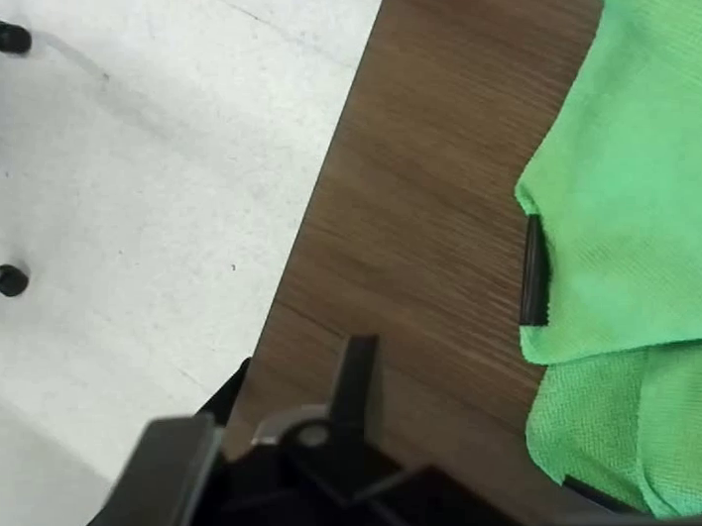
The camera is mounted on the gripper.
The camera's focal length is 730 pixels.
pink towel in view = No
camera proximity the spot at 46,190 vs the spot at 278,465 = The spot at 278,465
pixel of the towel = 697,188
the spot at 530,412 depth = 31.8 centimeters
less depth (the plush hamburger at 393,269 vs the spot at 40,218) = Not in view
